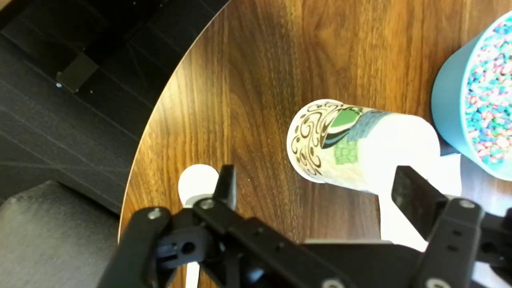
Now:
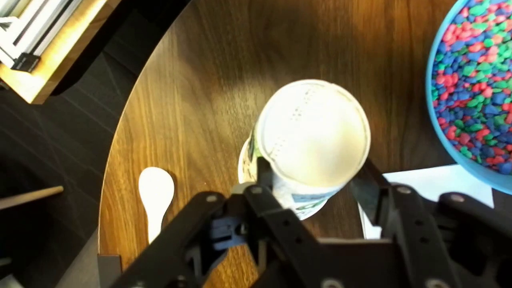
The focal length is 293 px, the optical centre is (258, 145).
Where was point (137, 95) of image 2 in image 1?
[177, 83]
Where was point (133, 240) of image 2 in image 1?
hidden
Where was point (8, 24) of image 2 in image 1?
out of view
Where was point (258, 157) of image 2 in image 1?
moved
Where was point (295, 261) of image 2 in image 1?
on the gripper
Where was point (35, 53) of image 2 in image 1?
out of view
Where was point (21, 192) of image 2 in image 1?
out of view
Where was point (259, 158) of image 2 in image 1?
moved
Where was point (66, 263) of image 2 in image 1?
out of view
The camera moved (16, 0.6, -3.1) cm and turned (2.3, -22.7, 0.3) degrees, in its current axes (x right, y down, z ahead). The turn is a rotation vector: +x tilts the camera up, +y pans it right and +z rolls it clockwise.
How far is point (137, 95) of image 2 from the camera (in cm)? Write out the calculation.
Same point in image 1: (177, 83)
Lens distortion: small
With the camera's turn undone = (177, 83) rotated by (-2.3, 22.7, -0.3) degrees = (295, 97)
Parallax in x = 295 - 137 = 158 px
Pixels from centre = 295 - 258 = 37 px
Depth = (focal length * move right - pixels from centre * move ahead) / parallax = (293 * 16 - 37 * (-3.1)) / 158 = (4688 - (-114.7)) / 158 = 4802.7 / 158 = 30.4 cm
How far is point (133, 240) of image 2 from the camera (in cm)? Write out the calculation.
Same point in image 1: hidden, so can't triangulate
Depth: about 31.8 cm
